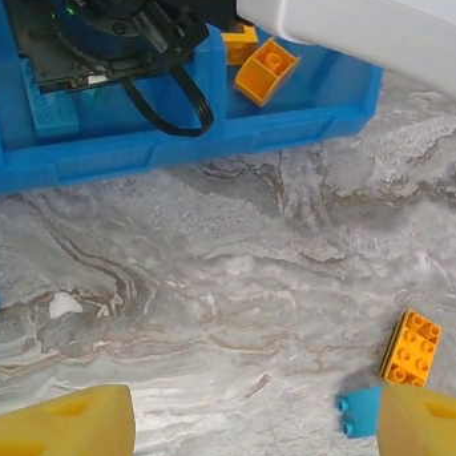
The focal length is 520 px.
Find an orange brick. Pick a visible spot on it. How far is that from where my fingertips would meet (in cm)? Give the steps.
Where the fingertips would meet: pixel (255, 413), depth: about 9.3 cm
Orange brick: pixel (266, 71), depth: about 44.5 cm
Forward = object depth - fingertip depth = 44.5 - 9.3 = 35.2 cm
Right of the fingertips: about 1.4 cm
Down from the fingertips: about -16.0 cm
Straight-line distance = sqrt(forward^2 + right^2 + down^2) = sqrt(35.2^2 + 1.4^2 + (-16.0)^2) = 38.7 cm
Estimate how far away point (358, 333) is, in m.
0.415
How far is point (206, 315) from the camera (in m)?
0.387
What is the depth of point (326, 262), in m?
0.434
